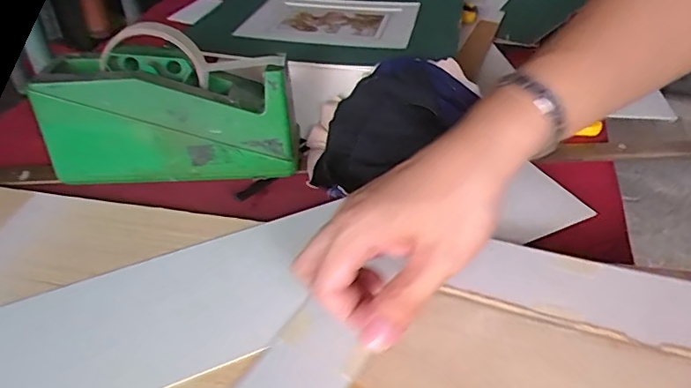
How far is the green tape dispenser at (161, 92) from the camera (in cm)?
45.0
